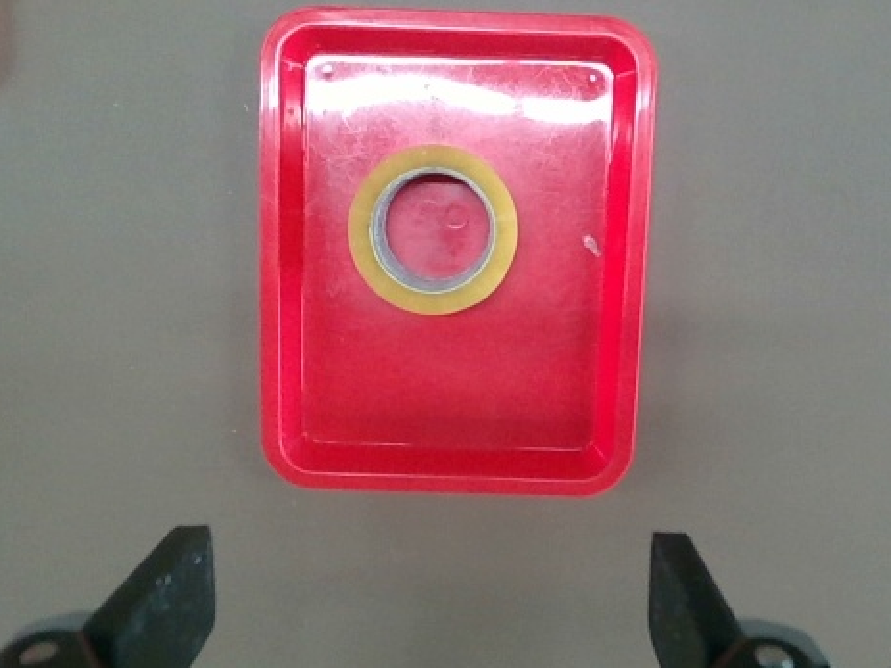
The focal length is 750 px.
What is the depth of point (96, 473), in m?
0.56
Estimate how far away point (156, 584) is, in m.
0.13
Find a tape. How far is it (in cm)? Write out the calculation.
Position in the image: (419, 294)
Endpoints: (348, 229), (517, 229)
Span in the image = 517 - 348 = 169 px
Real span ≈ 11.1 cm
Depth = focal length · real span / span in the image = 750 · 11.1 / 169 = 49.3 cm
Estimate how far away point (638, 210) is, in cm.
50.8
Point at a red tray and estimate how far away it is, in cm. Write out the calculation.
Position in the image: (419, 371)
Endpoints: (445, 489), (459, 13)
Span in the image = √((459 - 445)² + (489 - 13)²) = 476 px
Real span ≈ 32.9 cm
Depth = focal length · real span / span in the image = 750 · 32.9 / 476 = 51.8 cm
